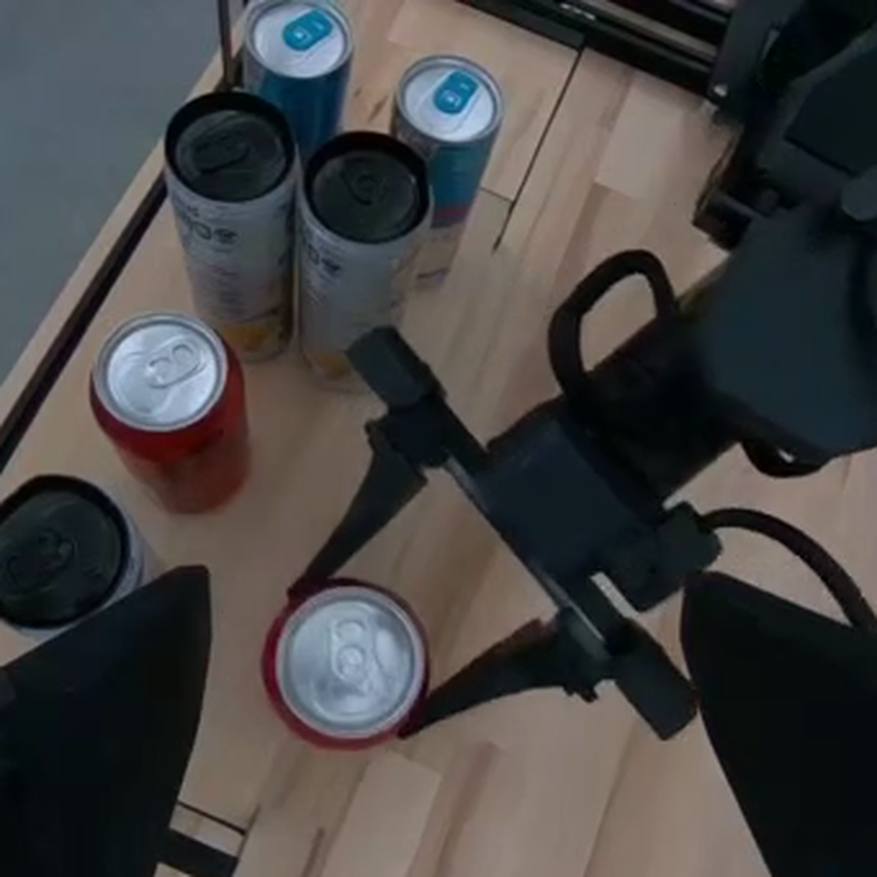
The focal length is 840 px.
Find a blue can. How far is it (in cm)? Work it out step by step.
Location: (299, 50)
Endpoints: (245, 79), (348, 79)
Size in the image = 348 - 245 = 103 px
Physical size ≈ 4.9 cm
Depth = focal length * physical size / size in the image = 840 * 4.9 / 103 = 40.0 cm
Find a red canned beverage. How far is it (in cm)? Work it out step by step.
Location: (345, 651)
Endpoints: (344, 579), (344, 747)
Size in the image = 747 - 579 = 168 px
Physical size ≈ 6.0 cm
Depth = focal length * physical size / size in the image = 840 * 6.0 / 168 = 30.0 cm
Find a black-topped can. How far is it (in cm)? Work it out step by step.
Location: (363, 214)
Endpoints: (299, 258), (415, 258)
Size in the image = 415 - 299 = 116 px
Physical size ≈ 5.1 cm
Depth = focal length * physical size / size in the image = 840 * 5.1 / 116 = 36.9 cm
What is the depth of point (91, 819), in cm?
6.8
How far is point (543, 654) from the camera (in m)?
0.30
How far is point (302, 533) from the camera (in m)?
0.46
